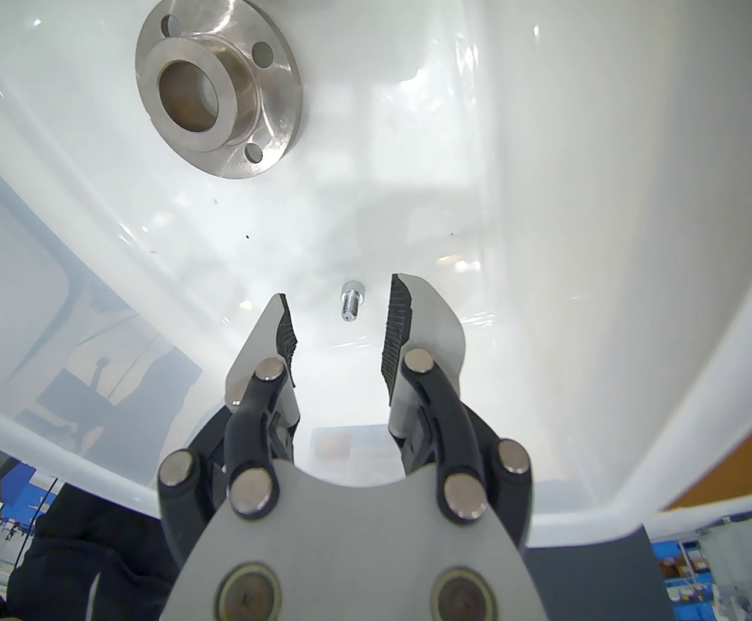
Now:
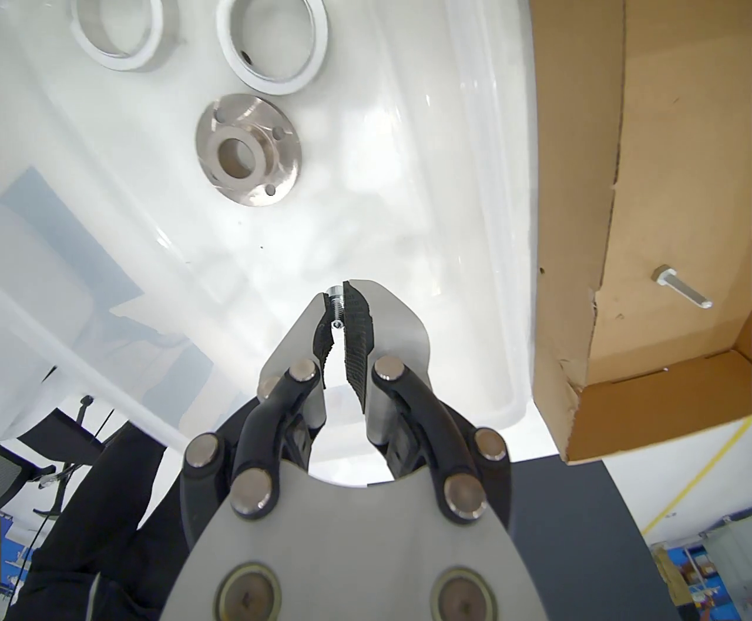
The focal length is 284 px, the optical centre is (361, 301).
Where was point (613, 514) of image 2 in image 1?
hidden
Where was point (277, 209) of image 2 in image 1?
[267, 182]
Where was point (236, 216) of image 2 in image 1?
[210, 192]
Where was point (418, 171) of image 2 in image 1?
[489, 135]
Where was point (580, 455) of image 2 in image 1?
hidden
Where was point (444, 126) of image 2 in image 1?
[546, 61]
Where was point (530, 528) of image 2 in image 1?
hidden
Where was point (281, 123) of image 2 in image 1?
[267, 39]
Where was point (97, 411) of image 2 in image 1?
[109, 371]
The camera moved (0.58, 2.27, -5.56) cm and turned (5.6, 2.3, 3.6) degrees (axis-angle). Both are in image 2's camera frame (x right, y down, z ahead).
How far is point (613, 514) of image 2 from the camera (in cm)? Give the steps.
In image 1: hidden, so can't triangulate
Depth by eye ≈ 66.9 cm
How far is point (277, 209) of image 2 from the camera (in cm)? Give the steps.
In image 1: (267, 182)
Lens distortion: small
With the camera's turn undone = (267, 182) rotated by (-5.6, -2.3, -3.6) degrees = (251, 218)
Shift in x = 251 - 277 = -26 px
Pixels from centre = 251 - 361 = -110 px
Depth = (focal length * move right - pixels from centre * move ahead) / shift = (284 * 0.58 - (-110) * (-5.56)) / (-26) = (164.72 - 611.6) / (-26) = -446.88 / (-26) = 17.2 cm
